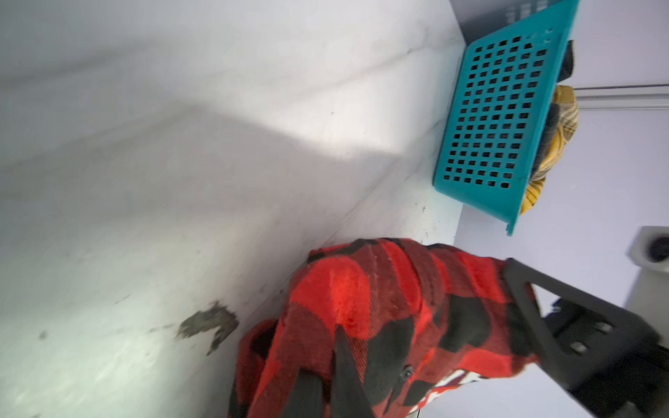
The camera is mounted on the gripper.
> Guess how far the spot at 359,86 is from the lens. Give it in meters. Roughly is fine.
0.17
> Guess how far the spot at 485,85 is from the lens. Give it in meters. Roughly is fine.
0.29
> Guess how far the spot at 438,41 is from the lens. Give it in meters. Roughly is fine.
0.26
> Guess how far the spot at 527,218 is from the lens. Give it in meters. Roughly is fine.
0.53
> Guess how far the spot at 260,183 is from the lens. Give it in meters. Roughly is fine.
0.12
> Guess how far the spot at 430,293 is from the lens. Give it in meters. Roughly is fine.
0.15
